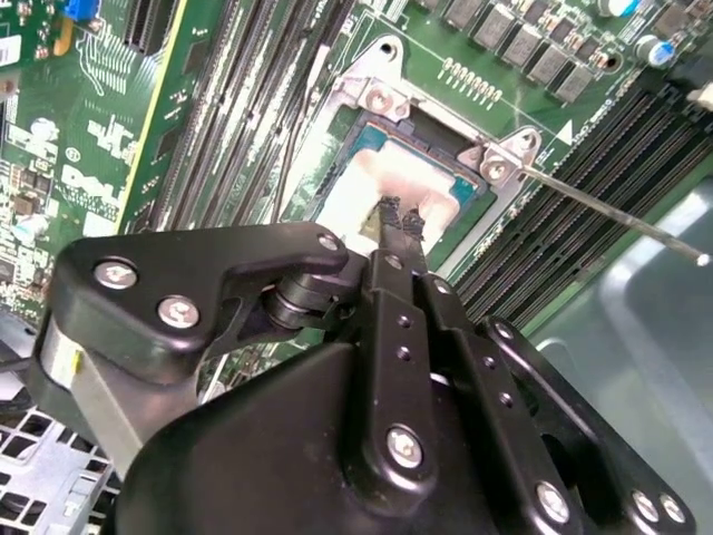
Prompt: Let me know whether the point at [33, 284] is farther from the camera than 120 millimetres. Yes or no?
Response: Yes.

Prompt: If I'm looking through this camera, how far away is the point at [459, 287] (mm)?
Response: About 185 millimetres from the camera.

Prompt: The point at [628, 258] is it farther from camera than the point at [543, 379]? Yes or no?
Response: Yes.

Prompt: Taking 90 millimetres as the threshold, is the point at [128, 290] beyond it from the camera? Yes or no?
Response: No.

